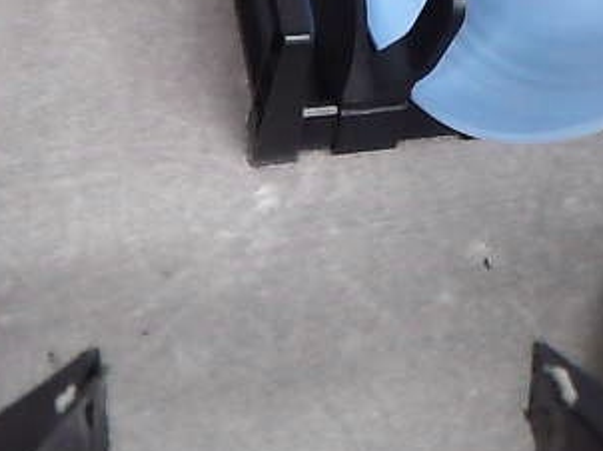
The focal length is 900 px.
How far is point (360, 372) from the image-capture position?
0.299 m

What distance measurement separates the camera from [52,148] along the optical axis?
0.310 metres

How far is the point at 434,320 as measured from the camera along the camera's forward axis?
1.016 ft

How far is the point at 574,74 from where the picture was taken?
27.1 cm

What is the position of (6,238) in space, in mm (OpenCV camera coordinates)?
(-95, 4, 296)

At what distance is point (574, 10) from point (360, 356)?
0.131 m

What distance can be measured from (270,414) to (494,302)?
8.7 cm

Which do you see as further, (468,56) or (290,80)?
(468,56)

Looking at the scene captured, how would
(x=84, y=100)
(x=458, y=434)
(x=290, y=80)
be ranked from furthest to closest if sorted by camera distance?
1. (x=84, y=100)
2. (x=458, y=434)
3. (x=290, y=80)

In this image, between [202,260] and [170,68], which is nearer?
[202,260]

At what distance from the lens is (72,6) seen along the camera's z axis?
331mm

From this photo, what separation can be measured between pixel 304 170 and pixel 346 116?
2.7 cm

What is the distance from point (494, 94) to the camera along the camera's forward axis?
0.961 ft

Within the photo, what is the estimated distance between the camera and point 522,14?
12.01 inches

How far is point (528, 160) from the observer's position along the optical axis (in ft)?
1.113

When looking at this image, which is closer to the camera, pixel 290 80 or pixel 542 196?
pixel 290 80

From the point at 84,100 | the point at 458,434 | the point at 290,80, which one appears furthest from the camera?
the point at 84,100

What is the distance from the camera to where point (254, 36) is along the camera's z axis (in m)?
0.312

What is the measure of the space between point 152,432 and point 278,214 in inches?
3.25

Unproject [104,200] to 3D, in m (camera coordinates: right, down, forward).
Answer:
(-0.066, -0.009, 0.306)

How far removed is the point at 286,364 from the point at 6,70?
141mm

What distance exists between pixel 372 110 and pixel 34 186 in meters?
0.116

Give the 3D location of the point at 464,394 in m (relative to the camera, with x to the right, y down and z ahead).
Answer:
(0.054, 0.055, 0.302)
